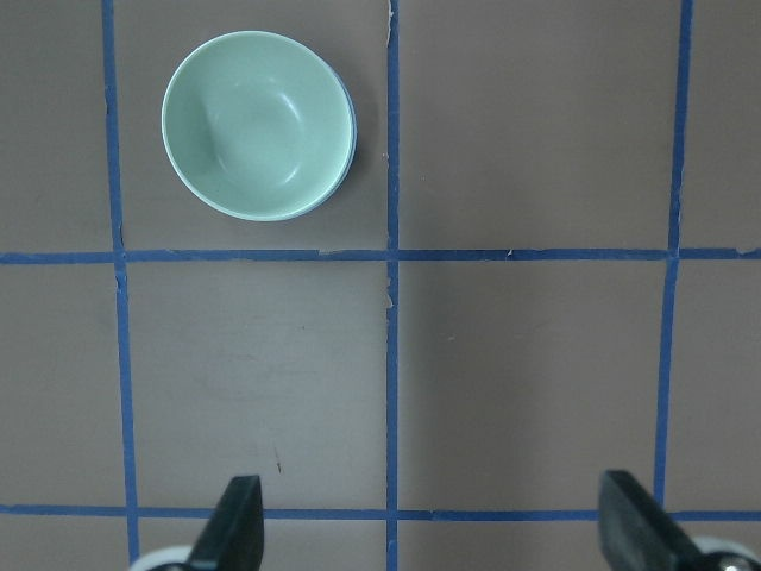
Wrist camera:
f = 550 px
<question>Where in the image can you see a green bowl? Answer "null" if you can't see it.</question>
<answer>column 256, row 126</answer>
